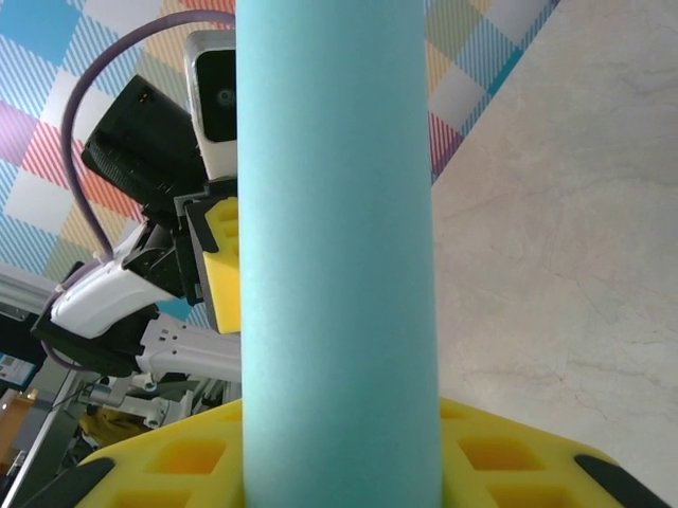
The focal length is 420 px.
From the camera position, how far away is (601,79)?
0.511 m

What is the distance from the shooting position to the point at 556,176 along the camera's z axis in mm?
505

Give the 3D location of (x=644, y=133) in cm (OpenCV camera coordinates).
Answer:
(32.1, -12.6, 42.6)

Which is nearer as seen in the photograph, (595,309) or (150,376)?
(595,309)

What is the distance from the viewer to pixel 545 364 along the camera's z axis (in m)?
0.410

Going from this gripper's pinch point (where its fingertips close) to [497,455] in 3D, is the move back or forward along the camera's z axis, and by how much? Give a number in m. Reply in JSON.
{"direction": "back", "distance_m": 0.023}

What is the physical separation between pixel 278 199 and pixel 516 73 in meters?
0.752

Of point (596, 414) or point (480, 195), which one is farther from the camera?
point (480, 195)

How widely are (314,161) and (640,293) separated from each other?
413mm

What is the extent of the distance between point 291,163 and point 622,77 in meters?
0.584

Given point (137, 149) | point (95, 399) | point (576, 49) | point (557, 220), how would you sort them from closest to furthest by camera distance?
point (137, 149) → point (557, 220) → point (576, 49) → point (95, 399)

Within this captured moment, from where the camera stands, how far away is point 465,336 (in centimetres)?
51.8

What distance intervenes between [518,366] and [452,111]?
505 millimetres

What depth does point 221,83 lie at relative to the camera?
0.597 feet

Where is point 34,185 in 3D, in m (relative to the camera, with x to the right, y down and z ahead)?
(-0.490, -0.114, 0.674)

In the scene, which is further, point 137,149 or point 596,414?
point 596,414

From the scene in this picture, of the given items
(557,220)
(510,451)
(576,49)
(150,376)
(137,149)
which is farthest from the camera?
(576,49)

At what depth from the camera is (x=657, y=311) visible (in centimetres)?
34.4

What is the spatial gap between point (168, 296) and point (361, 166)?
1.142ft

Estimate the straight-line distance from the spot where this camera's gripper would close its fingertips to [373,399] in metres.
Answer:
0.045

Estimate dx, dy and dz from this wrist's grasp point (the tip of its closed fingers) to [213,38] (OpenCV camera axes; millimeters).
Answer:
(-53, -128, 84)

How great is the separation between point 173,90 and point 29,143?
0.247 metres

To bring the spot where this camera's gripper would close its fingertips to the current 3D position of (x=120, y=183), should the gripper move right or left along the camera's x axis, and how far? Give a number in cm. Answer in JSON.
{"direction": "left", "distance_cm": 13.9}

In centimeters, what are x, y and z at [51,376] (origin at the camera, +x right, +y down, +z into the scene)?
(-56.5, 24.2, 82.4)

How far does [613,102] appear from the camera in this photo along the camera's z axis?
478 mm

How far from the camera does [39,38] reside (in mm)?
593

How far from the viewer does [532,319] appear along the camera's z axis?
17.56 inches
